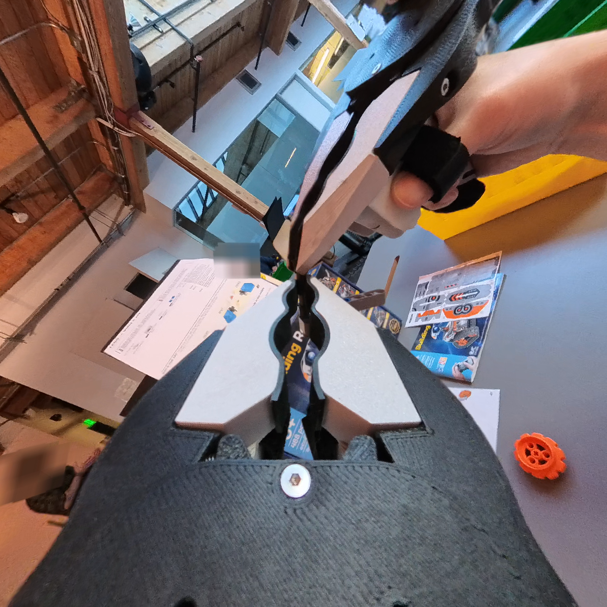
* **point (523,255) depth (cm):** 39.7
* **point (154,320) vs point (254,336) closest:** point (254,336)
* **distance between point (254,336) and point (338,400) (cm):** 3.9
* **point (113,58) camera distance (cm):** 222.8
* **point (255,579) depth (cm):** 3.9
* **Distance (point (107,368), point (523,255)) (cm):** 480.9
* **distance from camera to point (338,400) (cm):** 6.9
